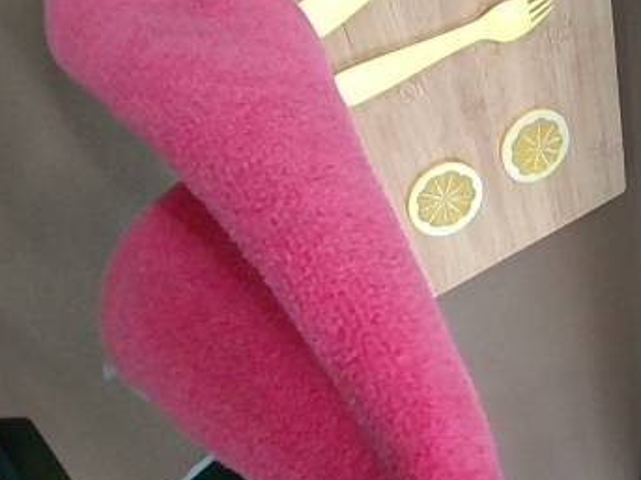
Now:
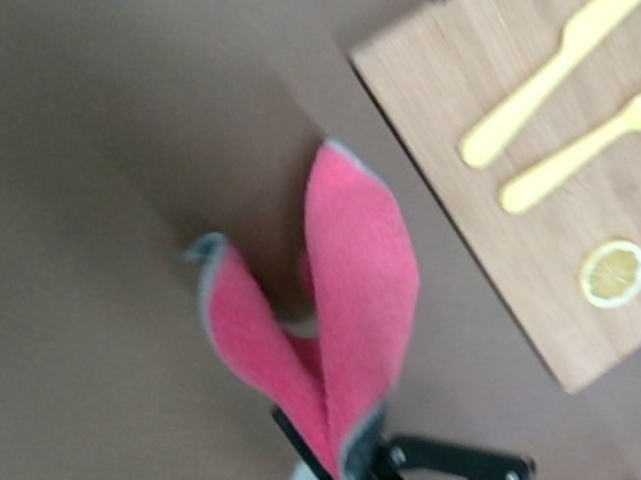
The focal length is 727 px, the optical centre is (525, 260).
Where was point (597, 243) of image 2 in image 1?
[432, 161]
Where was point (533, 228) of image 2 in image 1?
[364, 129]
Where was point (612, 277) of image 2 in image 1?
[442, 202]
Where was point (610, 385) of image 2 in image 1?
hidden
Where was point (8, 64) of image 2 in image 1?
out of view
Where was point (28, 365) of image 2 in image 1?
out of view
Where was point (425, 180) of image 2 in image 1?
hidden
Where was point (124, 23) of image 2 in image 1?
out of view
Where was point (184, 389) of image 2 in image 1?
out of view
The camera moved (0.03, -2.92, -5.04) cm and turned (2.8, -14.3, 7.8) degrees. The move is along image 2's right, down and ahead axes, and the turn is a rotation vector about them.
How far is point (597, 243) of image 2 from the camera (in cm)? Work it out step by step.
Match in image 1: (432, 161)
Lens distortion: small
Without the rotation = (432, 161) rotated by (-2.8, 14.3, -7.8) degrees = (604, 198)
Disparity in y = 198 - 243 = -45 px
Pixels from centre = 198 - 260 = -62 px
Depth = (focal length * move down - pixels from centre * move ahead) / disparity = (727 * (-2.92) - (-62) * (-5.04)) / (-45) = (-2122.84 - 312.48) / (-45) = -2435.32 / (-45) = 54.1 cm
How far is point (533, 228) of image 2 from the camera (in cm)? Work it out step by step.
Match in image 1: (364, 129)
Lens distortion: small
Without the rotation = (364, 129) rotated by (-2.8, 14.3, -7.8) degrees = (535, 178)
Disparity in y = 178 - 228 = -50 px
Pixels from centre = 178 - 260 = -82 px
Depth = (focal length * move down - pixels from centre * move ahead) / disparity = (727 * (-2.92) - (-82) * (-5.04)) / (-50) = (-2122.84 - 413.28) / (-50) = -2536.12 / (-50) = 50.7 cm
